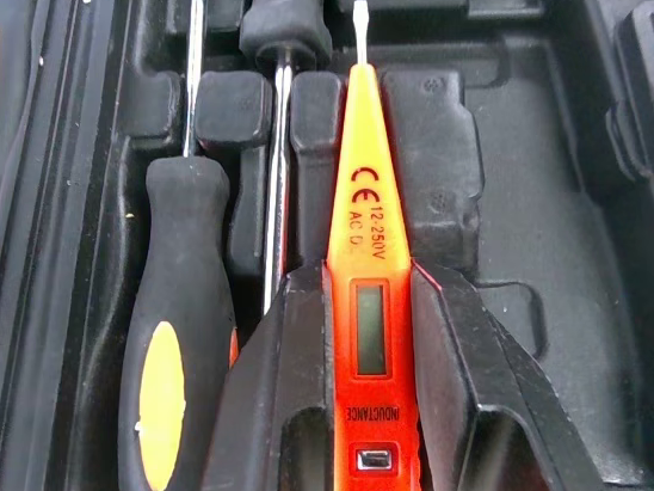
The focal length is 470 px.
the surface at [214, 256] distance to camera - 4.2 in
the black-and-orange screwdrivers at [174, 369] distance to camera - 3.7 in
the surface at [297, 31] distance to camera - 4.6 in
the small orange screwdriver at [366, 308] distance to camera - 3.6 in
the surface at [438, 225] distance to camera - 4.0 in
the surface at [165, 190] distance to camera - 4.3 in
